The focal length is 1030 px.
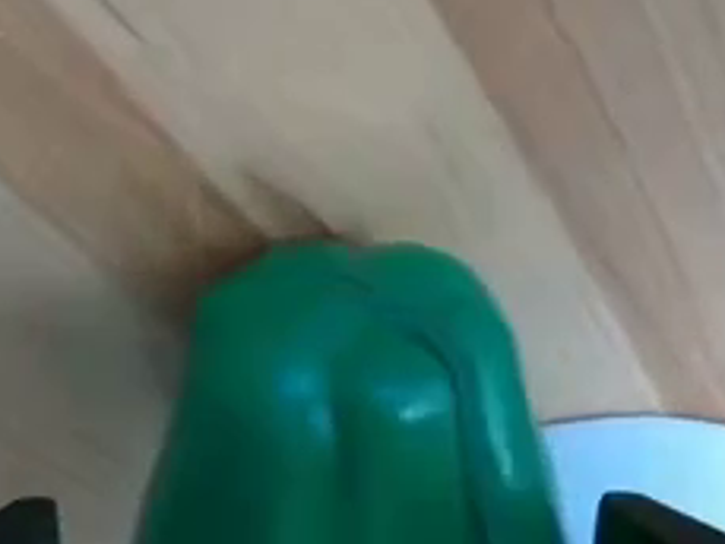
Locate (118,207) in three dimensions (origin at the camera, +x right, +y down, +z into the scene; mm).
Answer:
(-26, -7, 107)

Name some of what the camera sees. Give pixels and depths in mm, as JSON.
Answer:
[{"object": "green toy pepper", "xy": [365, 504], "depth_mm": 99}]

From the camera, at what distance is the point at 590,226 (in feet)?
0.415

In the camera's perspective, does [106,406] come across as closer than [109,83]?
No

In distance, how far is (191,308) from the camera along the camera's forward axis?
4.70 inches

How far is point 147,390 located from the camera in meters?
0.128

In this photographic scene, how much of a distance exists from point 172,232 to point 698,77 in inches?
2.27

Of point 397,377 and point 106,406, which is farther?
point 106,406

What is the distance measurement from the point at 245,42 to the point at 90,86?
1.5 centimetres

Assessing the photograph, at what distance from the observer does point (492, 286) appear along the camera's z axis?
0.426 ft

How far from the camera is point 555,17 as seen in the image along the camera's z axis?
0.345ft

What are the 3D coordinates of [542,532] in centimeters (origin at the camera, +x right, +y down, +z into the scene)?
(1.9, 2.7, 10.9)

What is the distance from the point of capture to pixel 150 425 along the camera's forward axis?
5.23 inches

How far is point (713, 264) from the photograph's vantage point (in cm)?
13.6

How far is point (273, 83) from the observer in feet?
0.333

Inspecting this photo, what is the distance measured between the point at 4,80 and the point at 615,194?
69mm

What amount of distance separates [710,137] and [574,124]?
17 millimetres
